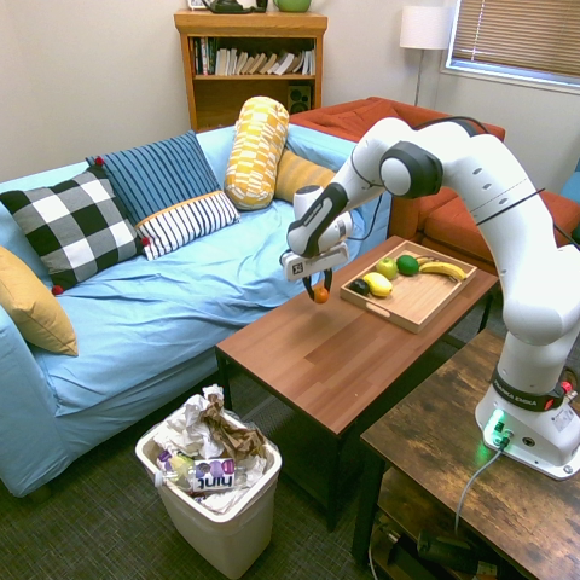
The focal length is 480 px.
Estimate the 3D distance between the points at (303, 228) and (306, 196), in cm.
12.8
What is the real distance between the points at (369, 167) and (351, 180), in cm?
5.0
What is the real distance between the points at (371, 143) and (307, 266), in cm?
47.1
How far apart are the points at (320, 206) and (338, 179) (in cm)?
7.5
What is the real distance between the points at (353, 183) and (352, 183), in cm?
0.3
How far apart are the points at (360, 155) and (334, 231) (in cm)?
22.8
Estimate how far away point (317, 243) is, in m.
1.148
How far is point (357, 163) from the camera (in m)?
0.997
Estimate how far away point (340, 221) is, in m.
1.194
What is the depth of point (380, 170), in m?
0.981
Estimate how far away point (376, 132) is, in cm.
95.3
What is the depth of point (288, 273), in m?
1.340
